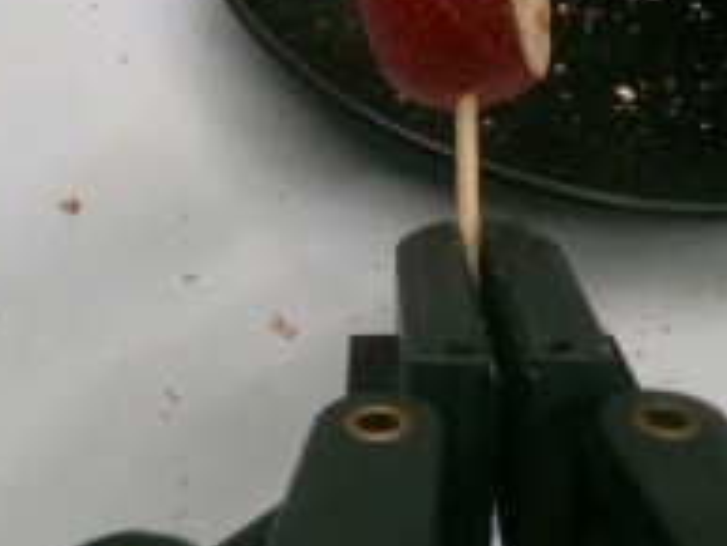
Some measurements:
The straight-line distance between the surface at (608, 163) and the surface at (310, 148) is 6.7 centimetres.
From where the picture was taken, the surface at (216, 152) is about 18.7 centimetres away.
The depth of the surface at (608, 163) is 16.8 centimetres.
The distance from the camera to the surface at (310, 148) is 18.9 centimetres.
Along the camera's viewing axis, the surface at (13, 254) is 16.7 centimetres out.
